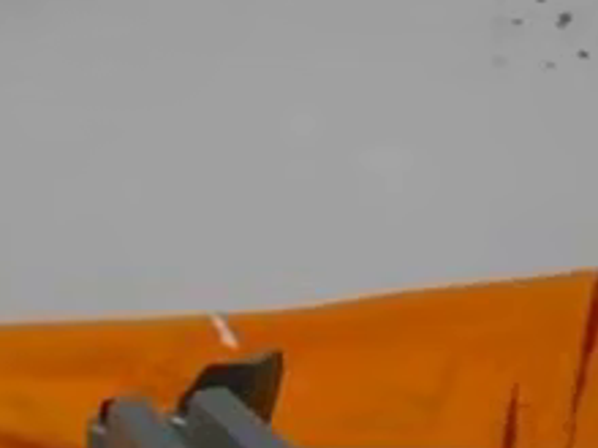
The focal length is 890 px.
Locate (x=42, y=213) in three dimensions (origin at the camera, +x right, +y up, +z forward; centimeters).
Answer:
(-13.0, 0.7, 47.9)

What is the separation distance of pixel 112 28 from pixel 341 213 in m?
0.280

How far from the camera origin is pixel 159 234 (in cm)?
44.6

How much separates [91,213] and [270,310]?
13.1 centimetres

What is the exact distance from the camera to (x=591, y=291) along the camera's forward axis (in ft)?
1.146

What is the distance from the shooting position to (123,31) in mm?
622

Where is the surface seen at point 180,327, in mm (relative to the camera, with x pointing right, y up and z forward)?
(-48, -43, 389)

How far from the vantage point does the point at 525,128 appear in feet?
1.479

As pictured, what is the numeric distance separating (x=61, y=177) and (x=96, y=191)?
1.10 inches

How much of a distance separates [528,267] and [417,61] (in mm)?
185

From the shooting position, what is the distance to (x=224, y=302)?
0.401 metres

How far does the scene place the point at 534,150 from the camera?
17.15 inches

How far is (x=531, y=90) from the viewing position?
475 millimetres

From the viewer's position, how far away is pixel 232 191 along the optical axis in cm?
46.1

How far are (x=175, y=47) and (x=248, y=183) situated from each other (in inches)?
6.56

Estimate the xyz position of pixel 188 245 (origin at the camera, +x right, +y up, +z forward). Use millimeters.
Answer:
(-51, -9, 435)

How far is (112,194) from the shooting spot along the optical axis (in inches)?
18.87
